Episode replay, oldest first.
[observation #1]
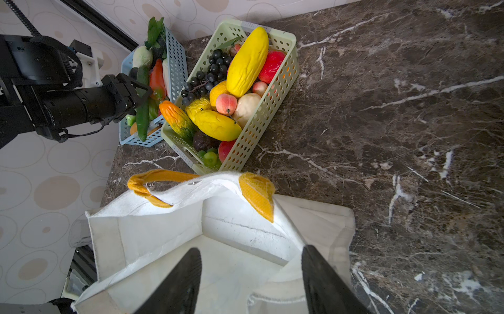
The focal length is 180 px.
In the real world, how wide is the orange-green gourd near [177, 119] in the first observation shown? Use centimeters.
I'd put it at 4.3 cm.
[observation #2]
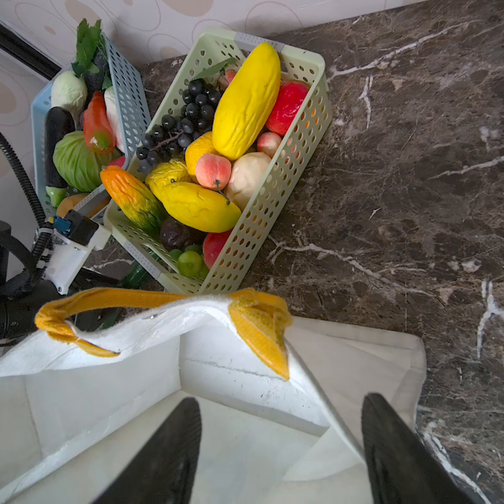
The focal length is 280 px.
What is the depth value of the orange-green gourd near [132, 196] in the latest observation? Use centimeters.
It's roughly 37.0 cm from the lens.
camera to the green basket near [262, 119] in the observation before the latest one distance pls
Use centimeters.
I'd say 34.6 cm.
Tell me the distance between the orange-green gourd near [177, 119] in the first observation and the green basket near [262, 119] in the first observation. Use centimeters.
Approximately 18.7 cm.
